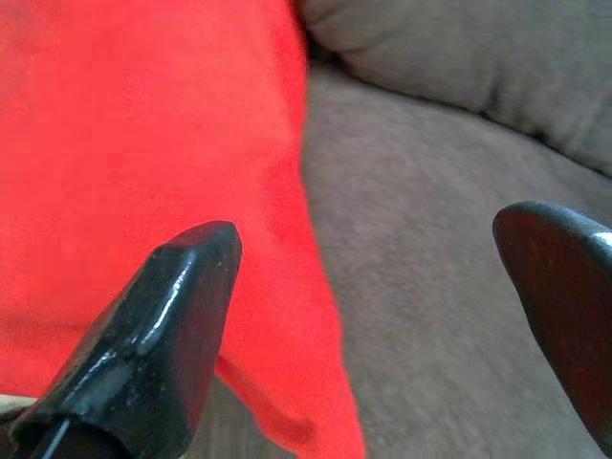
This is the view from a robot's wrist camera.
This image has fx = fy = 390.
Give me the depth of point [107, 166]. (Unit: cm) 15.5
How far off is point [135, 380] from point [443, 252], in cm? 21.4
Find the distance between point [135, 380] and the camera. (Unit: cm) 5.5
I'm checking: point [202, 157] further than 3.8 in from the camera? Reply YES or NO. YES
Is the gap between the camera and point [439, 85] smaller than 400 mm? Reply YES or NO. YES
